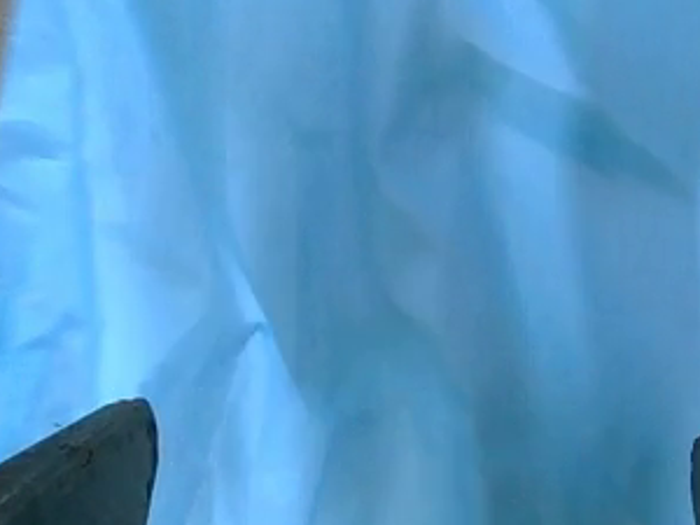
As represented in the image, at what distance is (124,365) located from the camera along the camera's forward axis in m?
0.23

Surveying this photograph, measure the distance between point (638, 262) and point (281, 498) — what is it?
0.10m

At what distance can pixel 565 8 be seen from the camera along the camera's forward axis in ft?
0.71

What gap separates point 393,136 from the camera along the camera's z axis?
8.87 inches

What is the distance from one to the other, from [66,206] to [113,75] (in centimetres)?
3.1

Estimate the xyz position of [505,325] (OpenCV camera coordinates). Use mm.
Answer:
(36, 14, 227)

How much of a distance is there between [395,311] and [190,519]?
2.61 inches

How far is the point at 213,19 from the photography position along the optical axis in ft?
0.74

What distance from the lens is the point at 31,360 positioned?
23.4 cm

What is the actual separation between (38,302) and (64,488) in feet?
0.40

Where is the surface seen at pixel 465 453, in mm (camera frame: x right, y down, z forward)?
(27, 45, 231)

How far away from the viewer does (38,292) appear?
0.23 meters

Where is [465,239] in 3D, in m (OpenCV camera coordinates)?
(0.026, -0.005, 0.226)

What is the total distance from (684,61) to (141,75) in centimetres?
11.7

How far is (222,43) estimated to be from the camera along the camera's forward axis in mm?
225

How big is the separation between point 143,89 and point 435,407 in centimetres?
9.6

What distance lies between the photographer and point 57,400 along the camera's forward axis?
23.3cm

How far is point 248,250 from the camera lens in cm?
22.9
